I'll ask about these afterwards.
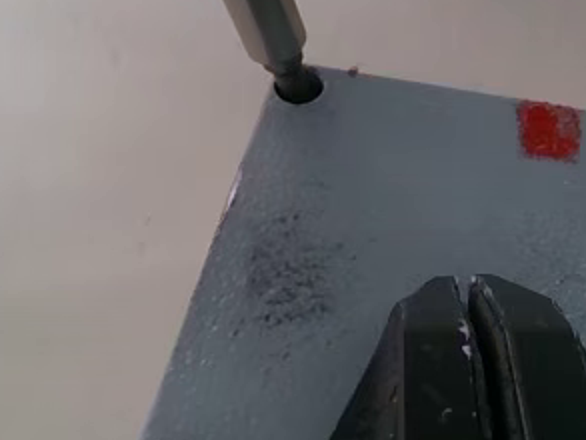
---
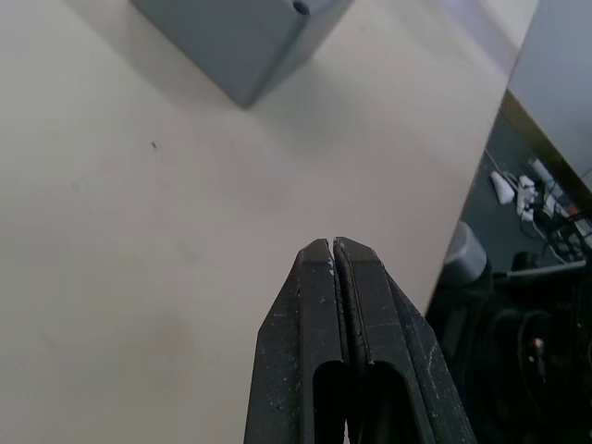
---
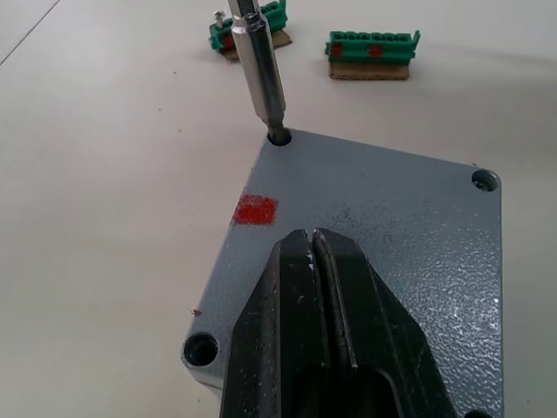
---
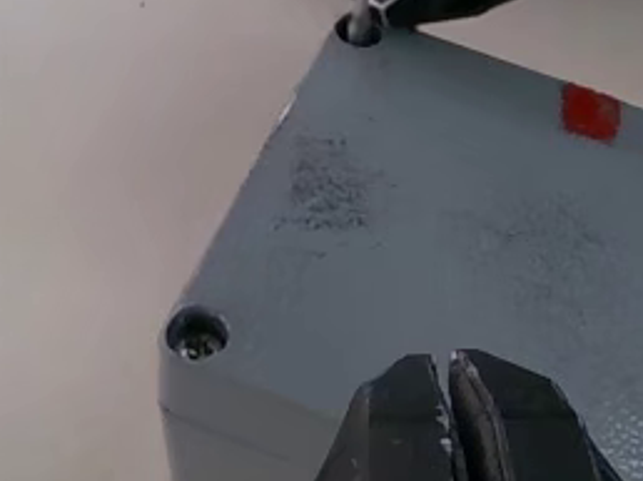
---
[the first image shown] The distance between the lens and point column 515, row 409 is seven centimetres.
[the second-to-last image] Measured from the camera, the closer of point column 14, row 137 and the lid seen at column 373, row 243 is the lid seen at column 373, row 243.
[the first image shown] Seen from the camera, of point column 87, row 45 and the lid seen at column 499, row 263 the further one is point column 87, row 45.
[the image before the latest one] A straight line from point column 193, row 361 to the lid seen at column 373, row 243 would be five centimetres long.
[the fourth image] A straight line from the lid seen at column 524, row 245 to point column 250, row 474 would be five centimetres long.
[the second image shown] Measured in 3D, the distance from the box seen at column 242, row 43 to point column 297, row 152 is six centimetres.
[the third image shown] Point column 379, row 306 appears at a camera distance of seven centimetres.
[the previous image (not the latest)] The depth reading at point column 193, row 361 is eight centimetres.
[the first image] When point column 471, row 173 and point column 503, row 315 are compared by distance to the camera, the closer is point column 503, row 315.
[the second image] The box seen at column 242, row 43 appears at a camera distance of sixteen centimetres.
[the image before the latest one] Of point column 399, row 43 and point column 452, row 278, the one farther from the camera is point column 399, row 43.
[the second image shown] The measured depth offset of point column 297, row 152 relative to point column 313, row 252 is ten centimetres.
